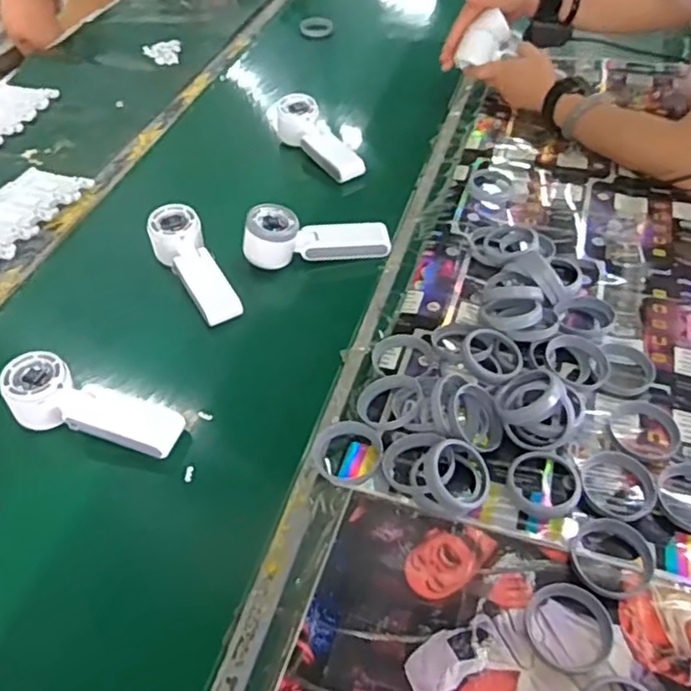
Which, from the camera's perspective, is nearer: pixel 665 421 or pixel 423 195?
pixel 665 421

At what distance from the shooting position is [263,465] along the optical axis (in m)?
0.60

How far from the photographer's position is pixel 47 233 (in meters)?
0.81

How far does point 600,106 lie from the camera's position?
850mm

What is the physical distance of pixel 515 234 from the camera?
72.5 centimetres

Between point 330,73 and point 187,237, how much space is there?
1.06 meters

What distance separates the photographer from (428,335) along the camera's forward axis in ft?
2.10

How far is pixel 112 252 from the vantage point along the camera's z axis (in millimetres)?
789

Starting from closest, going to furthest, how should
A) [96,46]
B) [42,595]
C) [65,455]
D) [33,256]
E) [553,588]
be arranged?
[553,588]
[42,595]
[65,455]
[33,256]
[96,46]

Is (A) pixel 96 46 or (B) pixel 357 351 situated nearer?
(B) pixel 357 351

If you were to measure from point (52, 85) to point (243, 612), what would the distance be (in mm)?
926

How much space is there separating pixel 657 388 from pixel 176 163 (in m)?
0.68

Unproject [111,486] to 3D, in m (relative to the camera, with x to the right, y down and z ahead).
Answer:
(-0.207, 0.125, 0.573)

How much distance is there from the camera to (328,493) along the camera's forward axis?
1.765 ft

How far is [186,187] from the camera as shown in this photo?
34.36 inches

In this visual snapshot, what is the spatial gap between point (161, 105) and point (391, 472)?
0.74m

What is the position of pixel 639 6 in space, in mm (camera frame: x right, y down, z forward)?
(440, -508, 980)

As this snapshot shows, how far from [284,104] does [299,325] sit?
14.31 inches

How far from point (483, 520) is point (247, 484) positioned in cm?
21.1

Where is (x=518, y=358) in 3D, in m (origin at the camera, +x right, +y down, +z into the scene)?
(0.162, 0.012, 0.612)

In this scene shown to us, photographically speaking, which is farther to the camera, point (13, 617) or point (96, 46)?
point (96, 46)

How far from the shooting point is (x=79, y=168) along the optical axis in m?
0.90

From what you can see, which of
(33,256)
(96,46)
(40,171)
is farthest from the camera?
(96,46)
